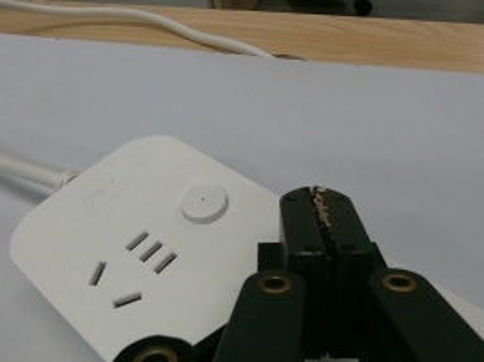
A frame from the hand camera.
[request] Which vertical direction in the frame gets the round button at <203, 201> over to the white rectangular plastic power strip at <136, 263>?
[reply] down
[request] Is the round button at <203, 201> narrow enough for the robot's fingers, which open to 1.2 inches? Answer yes or no.
[reply] Yes
